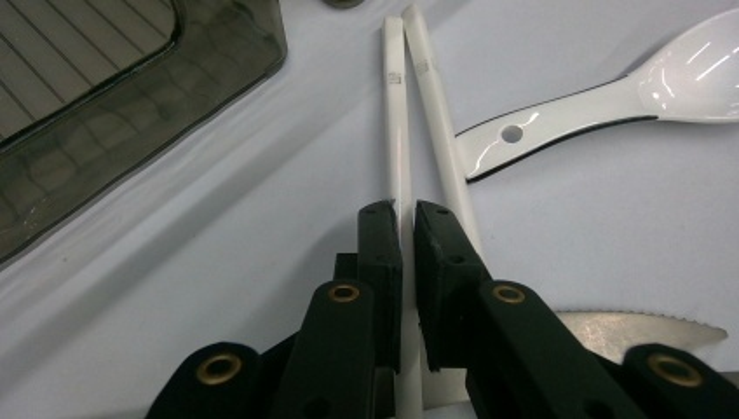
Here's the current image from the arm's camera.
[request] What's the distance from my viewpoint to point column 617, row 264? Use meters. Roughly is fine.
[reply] 0.12 meters
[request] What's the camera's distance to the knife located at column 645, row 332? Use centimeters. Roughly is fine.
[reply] 9 centimeters
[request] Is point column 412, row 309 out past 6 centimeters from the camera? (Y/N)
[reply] Y
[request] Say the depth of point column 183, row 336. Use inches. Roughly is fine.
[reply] 4 inches
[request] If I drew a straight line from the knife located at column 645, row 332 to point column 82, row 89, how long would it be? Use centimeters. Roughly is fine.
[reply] 19 centimeters
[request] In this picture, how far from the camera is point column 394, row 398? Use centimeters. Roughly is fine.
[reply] 8 centimeters
